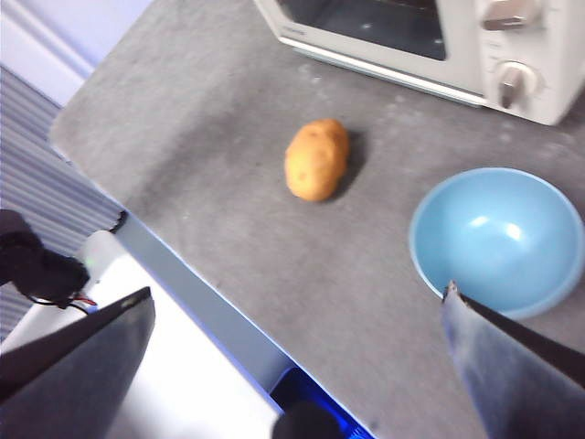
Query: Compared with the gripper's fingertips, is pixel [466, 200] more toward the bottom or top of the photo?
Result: Pixel [466, 200] is nearer the top of the photo than the gripper's fingertips.
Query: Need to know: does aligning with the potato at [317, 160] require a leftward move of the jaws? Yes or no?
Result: No.
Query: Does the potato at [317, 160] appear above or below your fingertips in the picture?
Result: The potato at [317, 160] appears above the fingertips in the picture.
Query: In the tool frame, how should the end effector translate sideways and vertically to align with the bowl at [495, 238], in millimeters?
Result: Move the gripper 175 millimeters right and 78 millimeters down.
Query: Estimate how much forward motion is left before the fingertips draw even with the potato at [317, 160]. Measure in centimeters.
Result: Roughly 30.0 centimeters ahead of the tips.
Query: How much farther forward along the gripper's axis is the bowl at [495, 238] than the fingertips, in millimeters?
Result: Approx. 222 millimeters.
